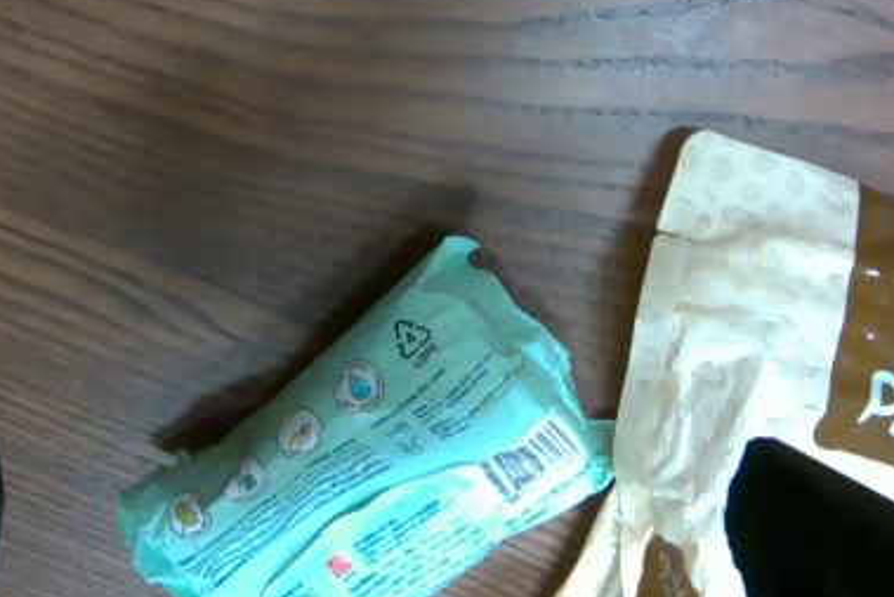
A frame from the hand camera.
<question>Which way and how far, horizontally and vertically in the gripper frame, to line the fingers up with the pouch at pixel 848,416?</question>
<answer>Right by 4.4 in, down by 1.8 in.</answer>
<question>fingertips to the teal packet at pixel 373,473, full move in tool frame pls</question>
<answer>Right by 0.2 in, down by 3.1 in, forward by 3.0 in.</answer>
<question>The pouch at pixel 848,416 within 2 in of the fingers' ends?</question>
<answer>No.</answer>
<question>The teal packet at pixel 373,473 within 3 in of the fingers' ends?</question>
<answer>No.</answer>
